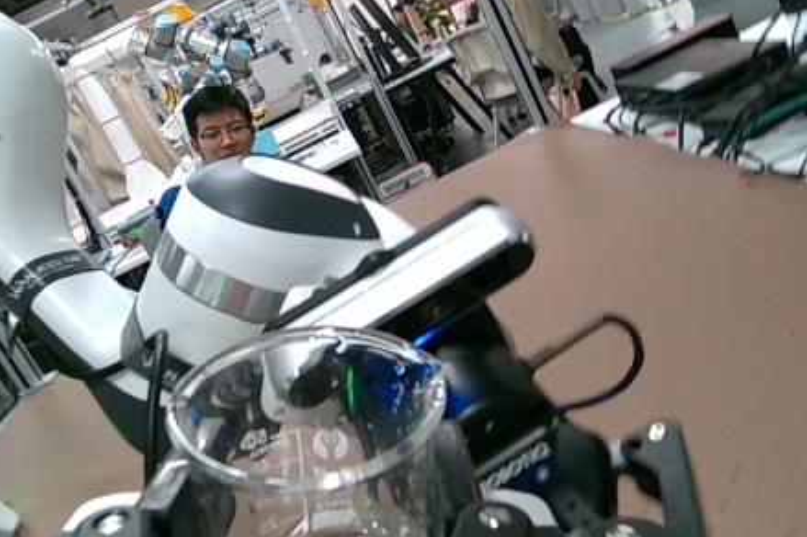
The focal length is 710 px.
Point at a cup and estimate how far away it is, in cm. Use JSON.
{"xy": [304, 429], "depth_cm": 15.8}
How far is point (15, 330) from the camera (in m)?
0.428
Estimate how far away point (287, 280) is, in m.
0.375
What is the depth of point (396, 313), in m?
0.290
